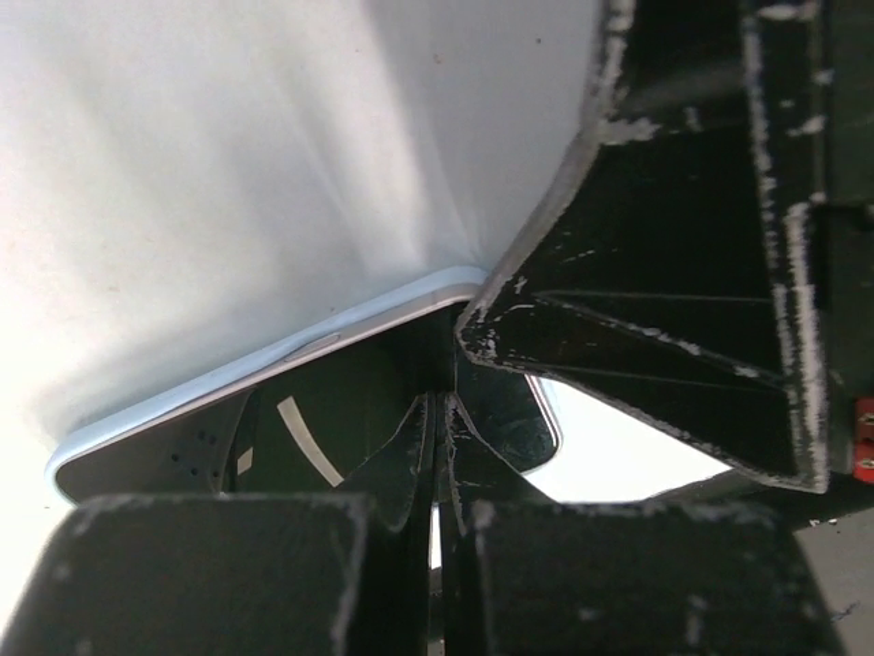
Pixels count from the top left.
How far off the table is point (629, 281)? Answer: 5.4 cm
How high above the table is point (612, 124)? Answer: 6.7 cm
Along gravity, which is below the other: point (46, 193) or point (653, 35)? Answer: point (46, 193)
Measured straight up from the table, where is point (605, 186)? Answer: 5.9 cm
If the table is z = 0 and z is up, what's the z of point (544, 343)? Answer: 3.7 cm
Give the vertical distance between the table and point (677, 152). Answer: 6.9 cm
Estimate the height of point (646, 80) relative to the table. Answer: 7.2 cm
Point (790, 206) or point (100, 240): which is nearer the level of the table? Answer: point (100, 240)
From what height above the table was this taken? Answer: 12.7 cm
